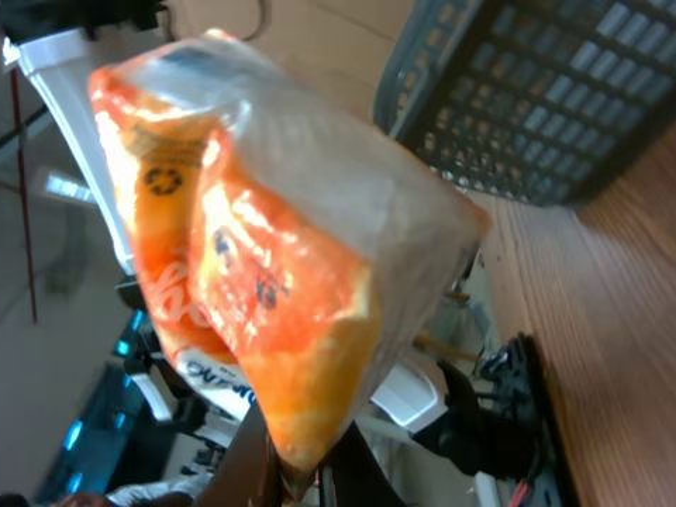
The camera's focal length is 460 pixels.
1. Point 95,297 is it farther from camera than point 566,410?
yes
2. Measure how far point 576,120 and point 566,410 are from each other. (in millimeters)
314 millimeters
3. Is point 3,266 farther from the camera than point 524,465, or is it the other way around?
point 3,266
